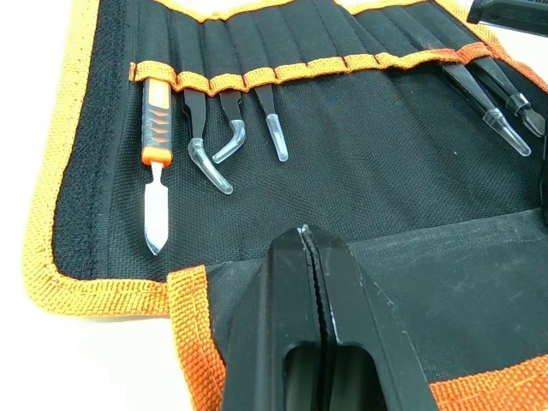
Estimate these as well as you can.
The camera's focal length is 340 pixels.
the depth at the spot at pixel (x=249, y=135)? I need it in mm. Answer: Its depth is about 131 millimetres.
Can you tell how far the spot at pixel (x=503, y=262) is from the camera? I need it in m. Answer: The camera is 0.102 metres from the spot at pixel (x=503, y=262).
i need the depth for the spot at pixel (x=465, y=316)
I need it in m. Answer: Around 0.093 metres.
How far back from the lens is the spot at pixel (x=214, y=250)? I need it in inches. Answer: Somewhere near 4.1 inches.
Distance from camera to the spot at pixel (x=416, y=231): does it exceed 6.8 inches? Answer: No.
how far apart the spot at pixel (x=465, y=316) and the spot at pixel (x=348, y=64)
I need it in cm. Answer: Looks like 11.4 centimetres.
